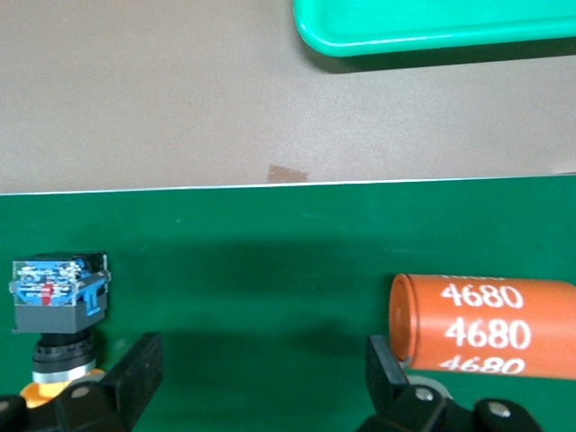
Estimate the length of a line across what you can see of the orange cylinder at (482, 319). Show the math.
Actual size: about 4.4 cm
Edges: (480, 373), (485, 278)
Size in the image = sqrt((485 - 480)^2 + (373 - 278)^2) = 95 px
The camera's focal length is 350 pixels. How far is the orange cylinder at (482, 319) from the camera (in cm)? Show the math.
Distance = focal length * actual size / size in the image = 350 * 4.4 / 95 = 16.2 cm
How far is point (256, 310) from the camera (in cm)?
19.5
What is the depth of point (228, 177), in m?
0.26
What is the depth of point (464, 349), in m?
0.15
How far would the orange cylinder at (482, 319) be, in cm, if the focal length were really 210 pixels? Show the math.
Distance = focal length * actual size / size in the image = 210 * 4.4 / 95 = 9.7 cm
